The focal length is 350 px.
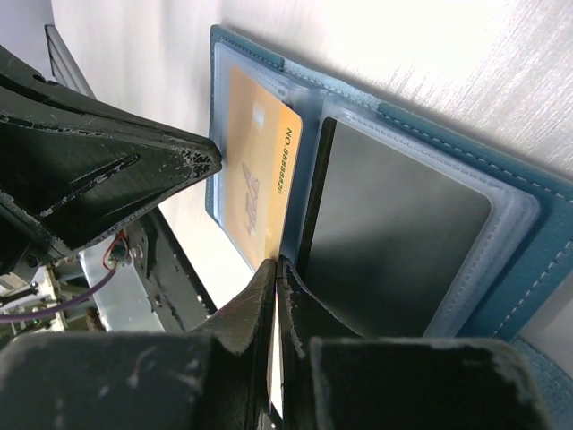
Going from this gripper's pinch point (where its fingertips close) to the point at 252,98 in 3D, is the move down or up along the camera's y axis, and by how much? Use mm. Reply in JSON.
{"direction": "up", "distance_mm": 66}

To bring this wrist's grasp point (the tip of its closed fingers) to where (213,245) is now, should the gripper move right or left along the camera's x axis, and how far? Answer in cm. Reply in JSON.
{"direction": "left", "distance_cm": 4.3}

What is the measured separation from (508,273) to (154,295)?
1.095 feet

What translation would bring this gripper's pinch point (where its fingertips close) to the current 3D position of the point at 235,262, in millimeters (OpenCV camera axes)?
(-26, 6, 59)

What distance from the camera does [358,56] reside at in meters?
0.106

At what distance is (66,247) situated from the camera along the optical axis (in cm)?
15.6

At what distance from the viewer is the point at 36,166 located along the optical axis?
145 millimetres

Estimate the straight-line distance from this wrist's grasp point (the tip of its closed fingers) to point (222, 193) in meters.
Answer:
0.056

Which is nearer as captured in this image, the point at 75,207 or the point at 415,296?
the point at 415,296

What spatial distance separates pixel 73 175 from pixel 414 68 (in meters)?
0.141

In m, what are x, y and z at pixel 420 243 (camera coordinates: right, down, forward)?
(0.036, 0.007, 0.094)

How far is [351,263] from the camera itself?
0.118 meters

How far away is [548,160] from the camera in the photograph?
0.075m

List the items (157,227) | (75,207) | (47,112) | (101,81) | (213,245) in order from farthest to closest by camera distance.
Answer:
1. (101,81)
2. (157,227)
3. (213,245)
4. (75,207)
5. (47,112)

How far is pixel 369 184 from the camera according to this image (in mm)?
103

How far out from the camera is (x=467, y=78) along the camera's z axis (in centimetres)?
8.4

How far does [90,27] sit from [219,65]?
25.8 cm

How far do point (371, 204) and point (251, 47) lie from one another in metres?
0.082

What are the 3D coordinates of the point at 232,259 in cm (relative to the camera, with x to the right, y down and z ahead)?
(-3.2, 2.5, 21.1)

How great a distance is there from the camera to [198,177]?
16.3cm

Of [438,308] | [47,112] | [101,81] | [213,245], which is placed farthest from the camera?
[101,81]

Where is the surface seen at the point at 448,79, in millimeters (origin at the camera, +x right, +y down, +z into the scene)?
(41, -35, 87)

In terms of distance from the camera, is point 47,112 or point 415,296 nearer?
point 415,296

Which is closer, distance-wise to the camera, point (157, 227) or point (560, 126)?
point (560, 126)

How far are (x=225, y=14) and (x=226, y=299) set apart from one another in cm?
16.4

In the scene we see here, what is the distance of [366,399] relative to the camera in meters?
0.030

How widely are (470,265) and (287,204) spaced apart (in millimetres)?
64
